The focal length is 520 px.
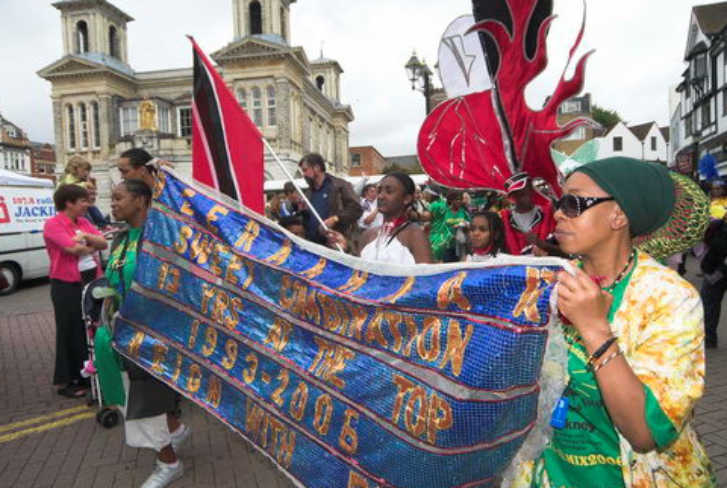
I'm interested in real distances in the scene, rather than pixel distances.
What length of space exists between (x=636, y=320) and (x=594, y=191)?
0.37 m

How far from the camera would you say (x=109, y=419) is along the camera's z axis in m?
4.47

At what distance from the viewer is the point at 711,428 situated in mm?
3917

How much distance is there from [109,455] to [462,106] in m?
3.72

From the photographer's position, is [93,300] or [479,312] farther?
[93,300]

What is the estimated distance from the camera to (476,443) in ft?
5.36

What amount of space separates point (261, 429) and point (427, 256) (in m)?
1.68

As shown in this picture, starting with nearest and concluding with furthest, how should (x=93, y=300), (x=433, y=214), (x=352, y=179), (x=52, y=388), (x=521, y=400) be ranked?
(x=521, y=400)
(x=93, y=300)
(x=52, y=388)
(x=433, y=214)
(x=352, y=179)

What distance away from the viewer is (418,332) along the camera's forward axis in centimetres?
177

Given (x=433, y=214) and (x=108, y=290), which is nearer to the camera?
(x=108, y=290)

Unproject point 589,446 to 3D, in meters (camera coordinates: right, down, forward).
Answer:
(0.65, 0.58, 1.53)

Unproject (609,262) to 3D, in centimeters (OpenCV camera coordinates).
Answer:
(73, 6, 155)

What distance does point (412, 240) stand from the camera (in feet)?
12.2

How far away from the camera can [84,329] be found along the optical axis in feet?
16.8

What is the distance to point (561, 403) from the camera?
5.09ft

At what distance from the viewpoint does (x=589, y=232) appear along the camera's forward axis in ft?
4.93

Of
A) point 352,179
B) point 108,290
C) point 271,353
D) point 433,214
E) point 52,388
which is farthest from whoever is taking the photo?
point 352,179

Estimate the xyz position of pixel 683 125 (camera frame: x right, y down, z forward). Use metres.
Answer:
(24.03, -8.93, 38.89)

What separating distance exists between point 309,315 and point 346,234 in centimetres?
382

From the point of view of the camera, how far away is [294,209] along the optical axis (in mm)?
8624

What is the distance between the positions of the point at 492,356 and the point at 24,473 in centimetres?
382

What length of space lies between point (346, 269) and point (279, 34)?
50859 mm

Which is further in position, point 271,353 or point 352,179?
point 352,179
